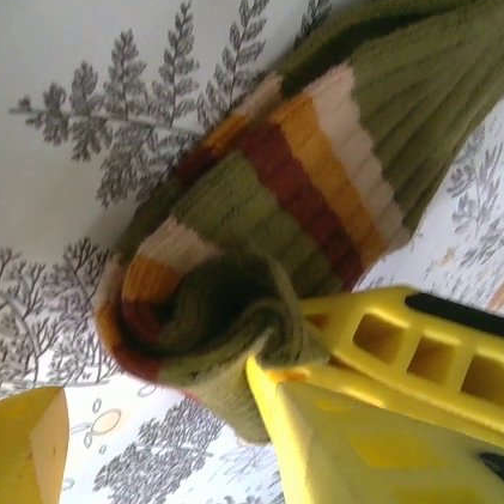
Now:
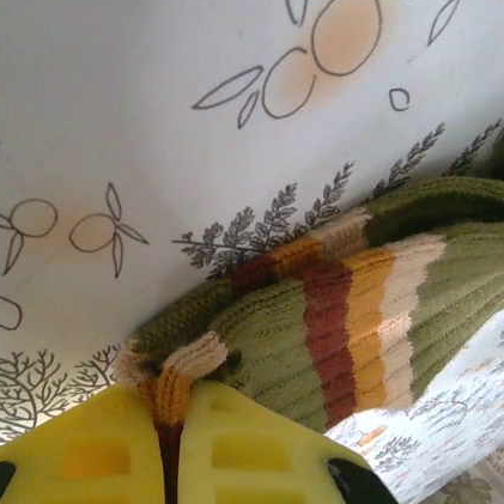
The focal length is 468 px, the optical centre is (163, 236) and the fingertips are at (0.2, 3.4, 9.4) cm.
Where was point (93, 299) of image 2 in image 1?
out of view
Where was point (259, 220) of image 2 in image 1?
[105, 80]
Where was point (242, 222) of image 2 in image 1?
[85, 82]
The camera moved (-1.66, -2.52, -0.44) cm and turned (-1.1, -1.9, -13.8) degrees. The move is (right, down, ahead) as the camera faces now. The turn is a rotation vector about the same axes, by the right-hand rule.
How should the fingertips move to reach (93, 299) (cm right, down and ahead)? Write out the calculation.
In image 1: out of view, so can't triangulate
Depth by eye ≈ 7.4 cm
Right of the camera = (x − centre x) × depth / focal length = (93 − 163) × 7.4 / 468 = -1.1 cm
Down from the camera = (y − centre y) × depth / focal length = (299 − 236) × 7.4 / 468 = 1.0 cm
Offset = (right, down, depth) − fingertips = (-1.1, 1.0, 7.4) − (0.2, 3.4, 9.4) = (-1.3, -2.4, -2.0) cm
Between the fingers? no
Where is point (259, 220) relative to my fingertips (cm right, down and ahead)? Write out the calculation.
In image 1: (105, 80)
Lens distortion: small
Without the rotation = (105, 80) rotated by (1.1, 1.9, 13.8) degrees = (160, 63)
Shift in y = 63 − 220 = -157 px
Pixels from centre = 63 − 236 = -173 px
Depth = (focal length × move down − pixels from centre × move ahead) / shift = (468 × (-2.52) − (-173) × (-0.44)) / (-157) = (-1179.36 − 76.12) / (-157) = -1255.48 / (-157) = 8.0 cm
Right of the camera = (x − centre x) × depth / focal length = (259 − 163) × 8.0 / 468 = 1.6 cm
Down from the camera = (y − centre y) × depth / focal length = (220 − 236) × 8.0 / 468 = -0.3 cm
Offset = (right, down, depth) − fingertips = (1.6, -0.3, 8.0) − (0.2, 3.4, 9.4) = (1.4, -3.7, -1.4) cm
Between the fingers? no
